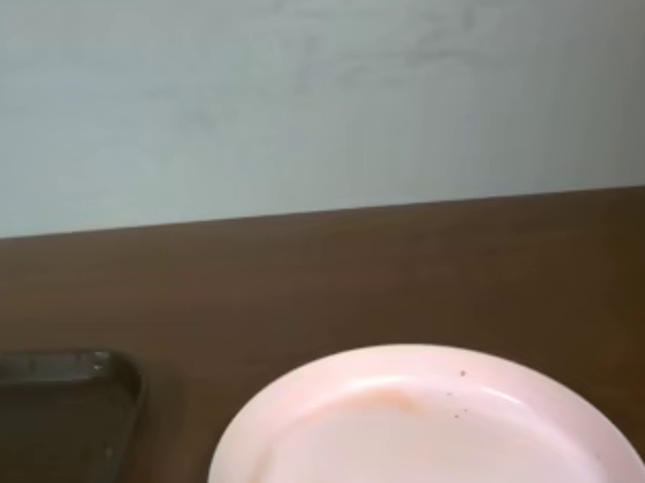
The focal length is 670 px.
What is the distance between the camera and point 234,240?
1.915ft

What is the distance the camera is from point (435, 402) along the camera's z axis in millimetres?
357

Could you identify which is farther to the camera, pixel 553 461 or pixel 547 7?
pixel 547 7

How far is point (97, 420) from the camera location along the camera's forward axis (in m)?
0.38

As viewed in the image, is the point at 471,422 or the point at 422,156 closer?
the point at 471,422

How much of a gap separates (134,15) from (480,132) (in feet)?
1.01

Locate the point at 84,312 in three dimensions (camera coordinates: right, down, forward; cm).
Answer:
(-18.1, 5.4, 49.0)

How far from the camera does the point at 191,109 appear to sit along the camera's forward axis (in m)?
0.58

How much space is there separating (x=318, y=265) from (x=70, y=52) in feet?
0.91

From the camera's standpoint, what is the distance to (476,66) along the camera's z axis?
1.877 ft

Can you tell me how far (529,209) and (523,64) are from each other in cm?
12.1

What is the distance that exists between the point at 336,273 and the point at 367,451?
201mm

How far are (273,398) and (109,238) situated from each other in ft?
1.09

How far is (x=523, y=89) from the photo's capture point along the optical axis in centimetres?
58.1

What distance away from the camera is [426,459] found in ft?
1.07

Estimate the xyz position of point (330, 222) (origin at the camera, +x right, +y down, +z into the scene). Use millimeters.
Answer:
(6, -17, 604)

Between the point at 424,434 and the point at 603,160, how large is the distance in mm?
372

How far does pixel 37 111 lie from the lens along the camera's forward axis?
0.58m

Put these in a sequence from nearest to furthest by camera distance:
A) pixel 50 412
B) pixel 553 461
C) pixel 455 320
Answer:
pixel 553 461
pixel 50 412
pixel 455 320

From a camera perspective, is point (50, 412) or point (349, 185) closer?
point (50, 412)

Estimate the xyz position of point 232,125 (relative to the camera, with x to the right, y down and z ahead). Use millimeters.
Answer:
(-81, -101, 589)

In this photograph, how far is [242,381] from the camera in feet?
1.32

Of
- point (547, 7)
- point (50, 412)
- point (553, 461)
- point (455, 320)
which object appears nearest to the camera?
point (553, 461)
